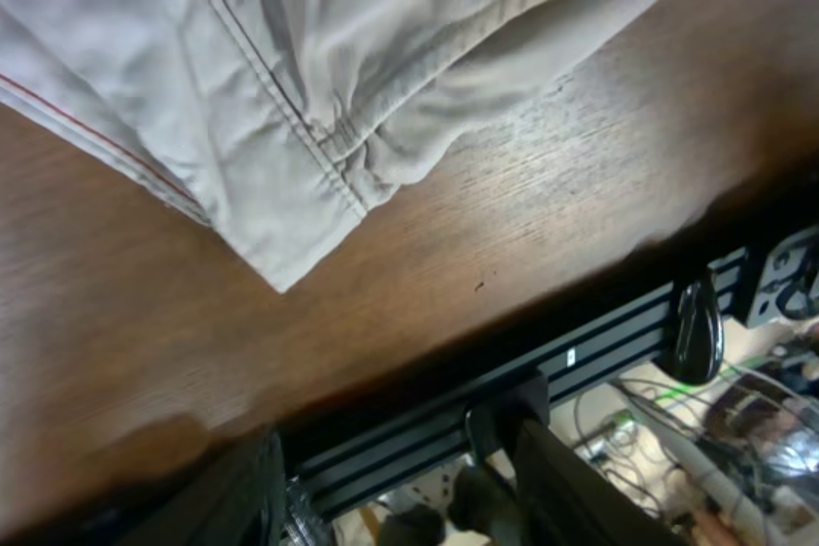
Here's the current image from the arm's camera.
What's the approach distance from the fingertips to the grey garment near (278, 106)? Tell me briefly. -> About 7.3 cm along the axis.
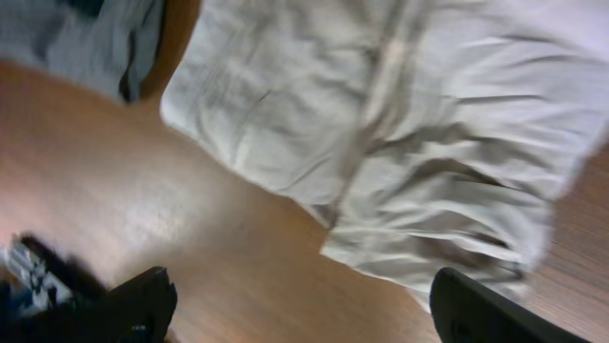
What's the approach distance from the fingertips to the grey garment near (409, 112)? Tell me briefly. -> About 16.0 cm along the axis.
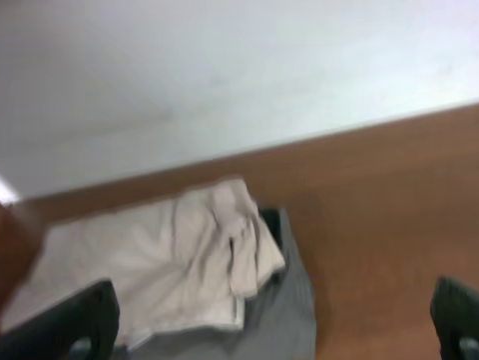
What's the approach distance from the fingertips to the grey garment near (277, 335)? Tell me briefly. -> About 18.8 cm along the axis.
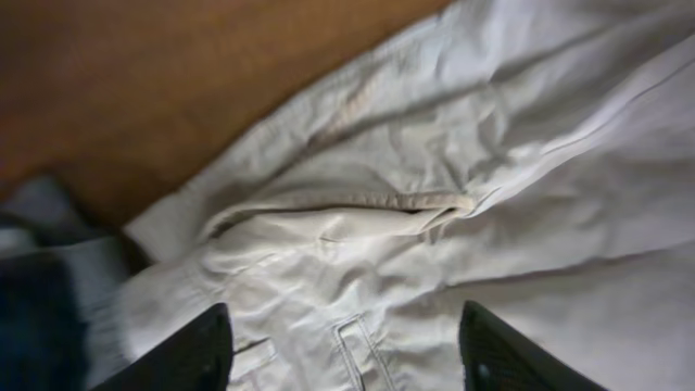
What's the approach distance from the fingertips to the grey garment near (45, 227)? Tell me briefly. -> About 13.4 cm along the axis.
